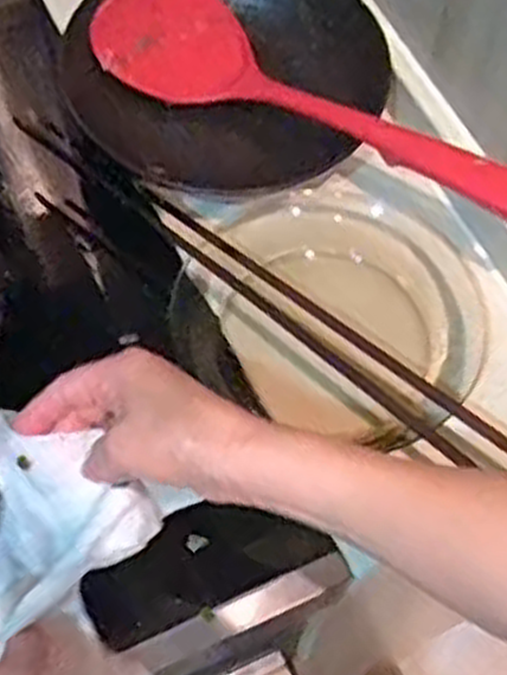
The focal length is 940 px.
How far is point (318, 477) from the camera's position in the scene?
0.409 metres

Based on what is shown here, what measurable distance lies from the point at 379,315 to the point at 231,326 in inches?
3.84

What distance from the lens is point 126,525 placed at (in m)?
0.478

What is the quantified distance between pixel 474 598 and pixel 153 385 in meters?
0.174

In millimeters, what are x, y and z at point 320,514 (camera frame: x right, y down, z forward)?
(30, 79, 414)

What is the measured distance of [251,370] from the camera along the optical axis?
604 mm

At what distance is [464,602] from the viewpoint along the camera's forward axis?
39.2 centimetres

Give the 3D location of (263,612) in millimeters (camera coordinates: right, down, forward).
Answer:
(6, 158, 527)

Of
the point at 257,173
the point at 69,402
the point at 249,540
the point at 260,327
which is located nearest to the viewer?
the point at 69,402

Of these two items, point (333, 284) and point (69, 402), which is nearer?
point (69, 402)

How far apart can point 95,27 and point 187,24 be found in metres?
0.065

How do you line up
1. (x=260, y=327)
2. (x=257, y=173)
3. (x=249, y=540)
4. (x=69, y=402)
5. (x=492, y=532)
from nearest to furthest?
1. (x=492, y=532)
2. (x=69, y=402)
3. (x=249, y=540)
4. (x=260, y=327)
5. (x=257, y=173)

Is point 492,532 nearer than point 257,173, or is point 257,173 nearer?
point 492,532

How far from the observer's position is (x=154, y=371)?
45.3 centimetres

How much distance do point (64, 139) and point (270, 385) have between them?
0.694 ft

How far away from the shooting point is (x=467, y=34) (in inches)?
24.02

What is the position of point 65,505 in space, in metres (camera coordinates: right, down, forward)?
(-0.100, 0.089, 0.494)

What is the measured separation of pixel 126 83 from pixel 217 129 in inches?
2.83

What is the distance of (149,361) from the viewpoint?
1.502ft

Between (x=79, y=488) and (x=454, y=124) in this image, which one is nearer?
(x=79, y=488)

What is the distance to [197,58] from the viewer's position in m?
0.678

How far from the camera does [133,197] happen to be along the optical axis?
0.628 meters

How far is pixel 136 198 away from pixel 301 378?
0.160 m
